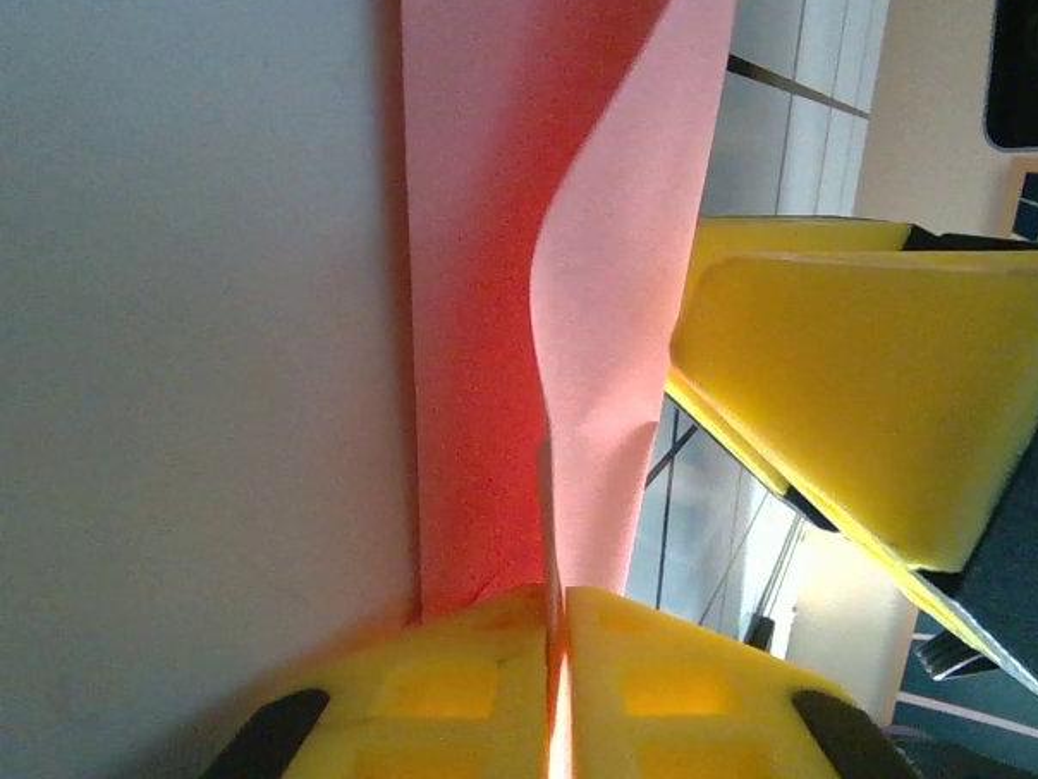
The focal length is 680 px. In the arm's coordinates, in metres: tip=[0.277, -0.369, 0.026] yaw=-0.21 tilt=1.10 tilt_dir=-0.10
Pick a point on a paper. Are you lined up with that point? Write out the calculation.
Paper: pixel (600, 300)
Where the gripper would land if lowered straight down: (480, 591)
Offset right in the image ≈ 0.024 m
Offset up in the image ≈ 0.039 m
Image right, in the arm's axes = (cos(yaw), sin(yaw)) = (cos(-0.21), sin(-0.21)) = (0.978, -0.208)
Image up, in the arm's axes = (-sin(yaw), cos(yaw)) = (0.208, 0.978)
Move = offset right × image right + offset up × image up = 0.024 × (0.978, -0.208) + 0.039 × (0.208, 0.978) = (0.032, 0.033) m
Target = tip + move = (0.277, -0.369) + (0.032, 0.033) = (0.309, -0.336) m
Distance to move = √(0.032² + 0.033²) = 0.046 m
Lined up (within 0.02 m)? 0.046 ≥ 0.02, so no
